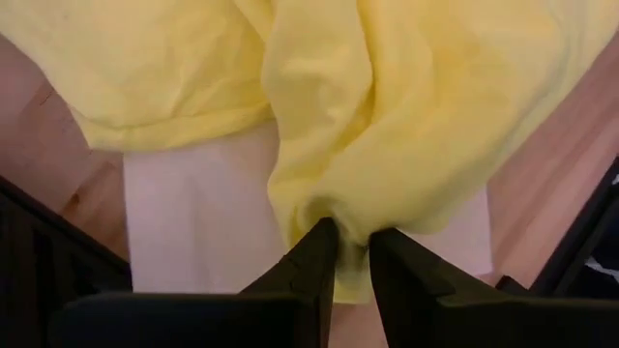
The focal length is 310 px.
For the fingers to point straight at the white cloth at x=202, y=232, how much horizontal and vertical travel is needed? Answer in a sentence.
In the plane at right angles to the fingers, the tool must move to align with the white cloth at x=202, y=232 by 63 millimetres left and 21 millimetres down.
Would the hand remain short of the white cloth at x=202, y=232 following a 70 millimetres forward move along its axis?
no
